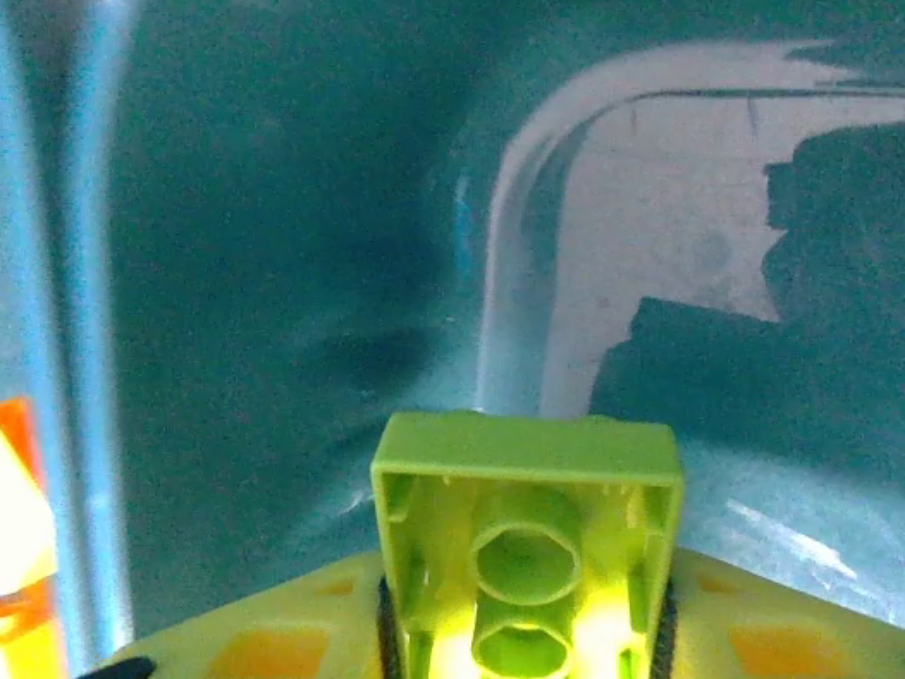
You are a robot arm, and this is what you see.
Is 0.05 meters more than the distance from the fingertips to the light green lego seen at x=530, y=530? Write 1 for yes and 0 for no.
1
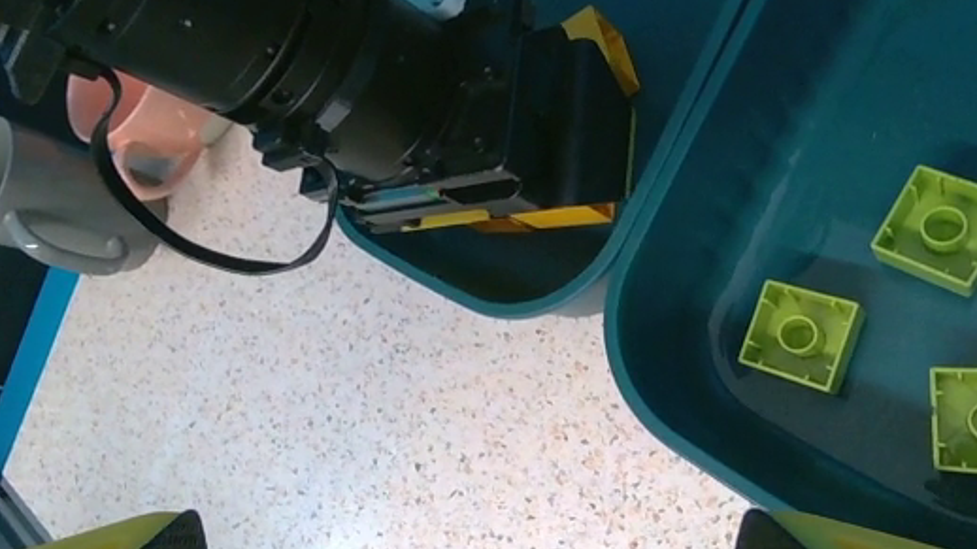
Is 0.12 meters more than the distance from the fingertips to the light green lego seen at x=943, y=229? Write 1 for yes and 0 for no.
0
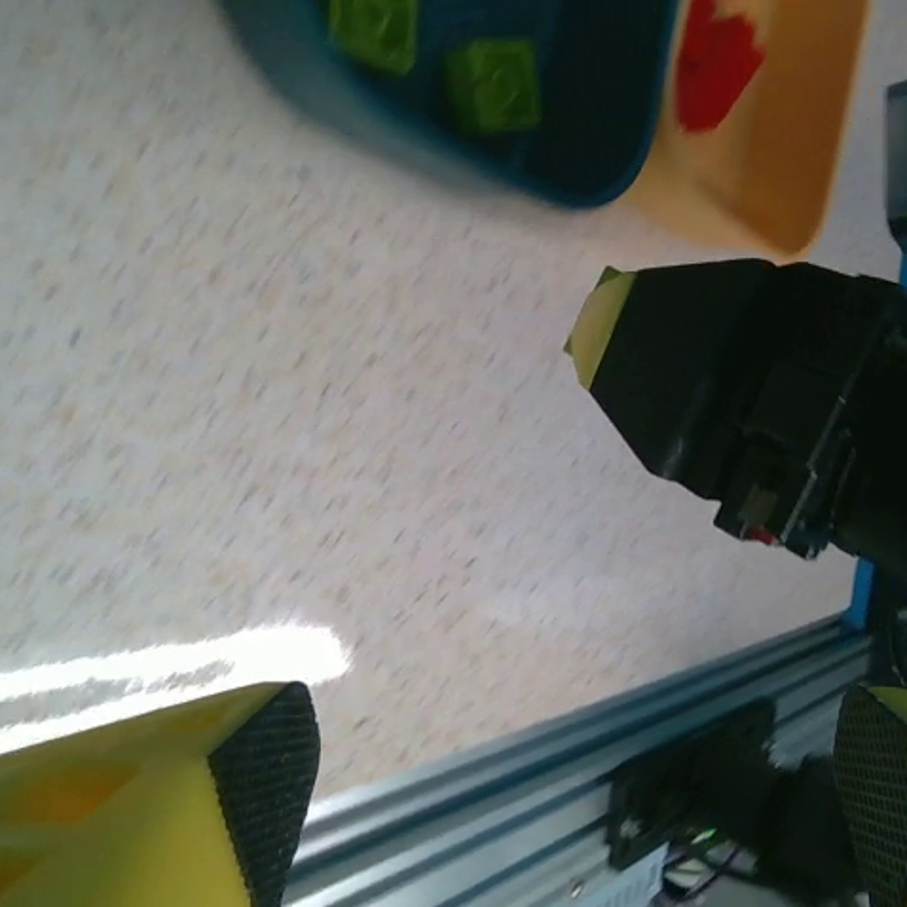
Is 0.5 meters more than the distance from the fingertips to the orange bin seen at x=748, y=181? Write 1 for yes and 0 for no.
1
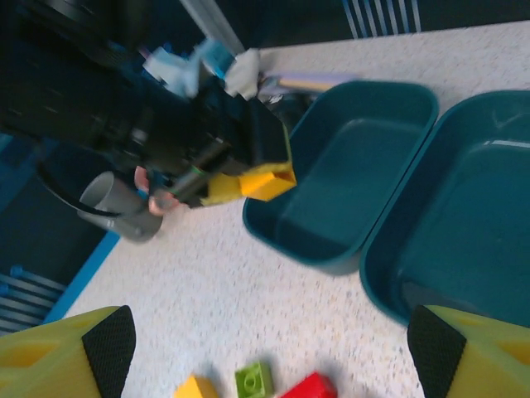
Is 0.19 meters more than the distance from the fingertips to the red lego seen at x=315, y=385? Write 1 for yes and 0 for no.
0
